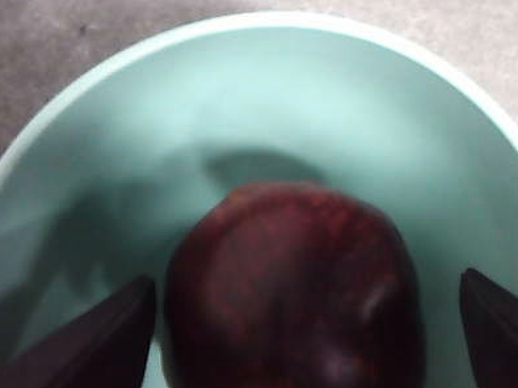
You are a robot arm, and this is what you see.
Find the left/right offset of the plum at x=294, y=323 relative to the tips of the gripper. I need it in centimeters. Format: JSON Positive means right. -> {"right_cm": -0.4}
